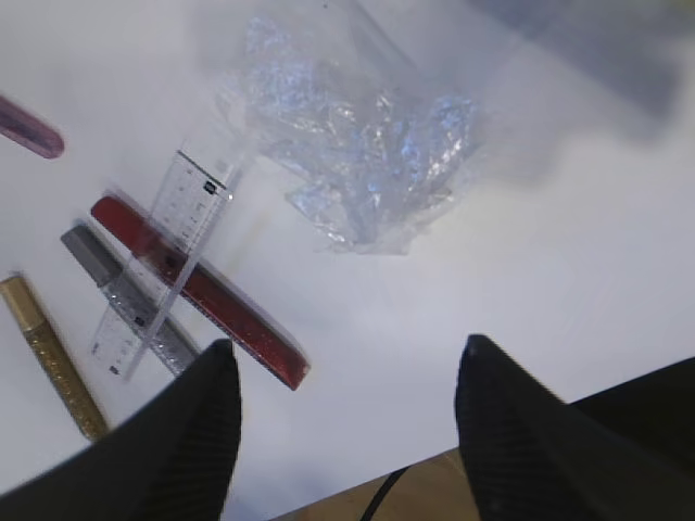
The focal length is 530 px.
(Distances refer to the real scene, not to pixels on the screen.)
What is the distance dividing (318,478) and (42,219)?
0.21 m

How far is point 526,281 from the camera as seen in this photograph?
0.20 meters

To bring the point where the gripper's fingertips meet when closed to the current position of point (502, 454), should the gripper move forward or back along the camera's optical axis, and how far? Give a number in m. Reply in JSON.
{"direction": "back", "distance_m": 0.030}

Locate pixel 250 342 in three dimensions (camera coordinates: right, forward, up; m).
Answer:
(-0.048, 0.258, -0.050)

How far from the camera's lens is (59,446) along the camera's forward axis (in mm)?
422

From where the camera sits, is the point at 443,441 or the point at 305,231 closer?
the point at 305,231

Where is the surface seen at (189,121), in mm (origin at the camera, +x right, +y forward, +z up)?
(-68, 226, 50)

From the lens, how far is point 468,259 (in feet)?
0.68

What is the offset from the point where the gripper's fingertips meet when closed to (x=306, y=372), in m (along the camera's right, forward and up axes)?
(-0.020, 0.147, -0.042)

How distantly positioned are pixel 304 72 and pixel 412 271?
0.292 feet

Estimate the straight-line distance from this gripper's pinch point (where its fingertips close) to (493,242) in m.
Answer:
0.10

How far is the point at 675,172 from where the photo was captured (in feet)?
0.54

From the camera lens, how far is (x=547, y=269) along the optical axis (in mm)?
196

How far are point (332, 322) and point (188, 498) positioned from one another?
0.17 m

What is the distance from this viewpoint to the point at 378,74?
0.19 meters

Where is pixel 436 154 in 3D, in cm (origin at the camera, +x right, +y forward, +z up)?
(3.1, 19.2, 3.1)

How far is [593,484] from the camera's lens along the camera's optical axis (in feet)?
0.22

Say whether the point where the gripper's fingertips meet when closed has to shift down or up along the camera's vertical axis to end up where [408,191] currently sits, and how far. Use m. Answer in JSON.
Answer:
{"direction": "up", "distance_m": 0.044}

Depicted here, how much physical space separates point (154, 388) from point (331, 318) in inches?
5.79

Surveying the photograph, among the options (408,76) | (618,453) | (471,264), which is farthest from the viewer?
(471,264)

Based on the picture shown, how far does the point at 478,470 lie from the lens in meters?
0.10

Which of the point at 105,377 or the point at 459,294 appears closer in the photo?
the point at 459,294

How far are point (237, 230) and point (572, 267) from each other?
0.14 meters

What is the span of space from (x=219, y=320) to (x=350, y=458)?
10.6cm

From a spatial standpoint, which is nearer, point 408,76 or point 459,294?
point 408,76

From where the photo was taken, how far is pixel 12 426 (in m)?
0.43

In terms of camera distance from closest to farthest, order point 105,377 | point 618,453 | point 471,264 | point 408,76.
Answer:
point 618,453 → point 408,76 → point 471,264 → point 105,377
